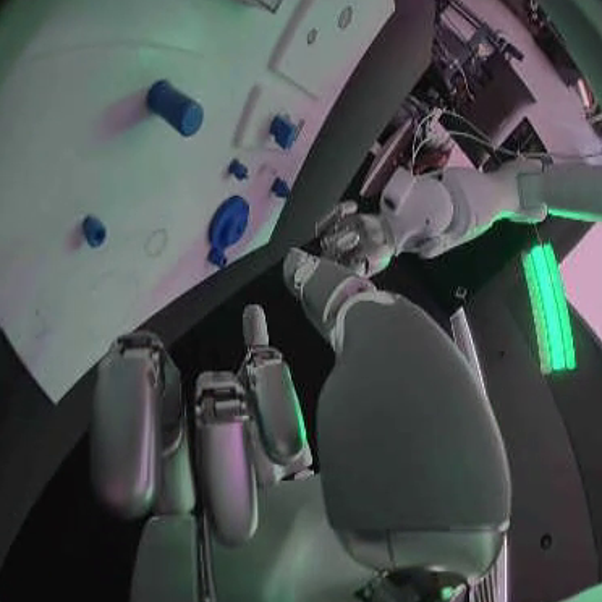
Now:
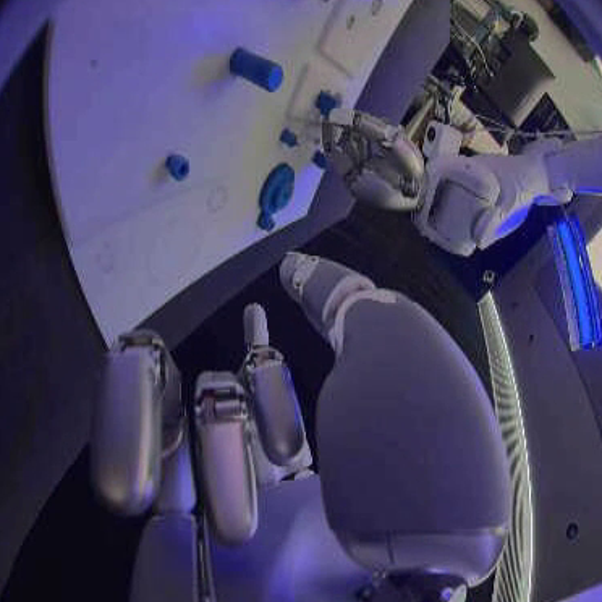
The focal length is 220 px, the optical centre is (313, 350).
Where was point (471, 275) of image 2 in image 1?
[443, 292]
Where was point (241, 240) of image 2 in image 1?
[189, 278]
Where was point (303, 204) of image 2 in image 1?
[262, 234]
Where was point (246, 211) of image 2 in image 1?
[193, 249]
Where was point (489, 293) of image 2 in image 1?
[461, 309]
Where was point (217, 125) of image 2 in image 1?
[143, 170]
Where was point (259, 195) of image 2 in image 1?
[208, 231]
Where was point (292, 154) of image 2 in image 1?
[244, 185]
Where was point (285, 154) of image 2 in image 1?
[235, 186]
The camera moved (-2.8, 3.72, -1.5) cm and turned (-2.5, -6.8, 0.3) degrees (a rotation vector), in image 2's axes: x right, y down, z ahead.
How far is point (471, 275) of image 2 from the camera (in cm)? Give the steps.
In image 1: (443, 292)
Lens distortion: too large to triangulate
Depth ≈ 238.9 cm
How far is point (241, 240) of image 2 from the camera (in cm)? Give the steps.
In image 1: (189, 278)
Lens distortion: too large to triangulate
Depth ≈ 28.0 cm
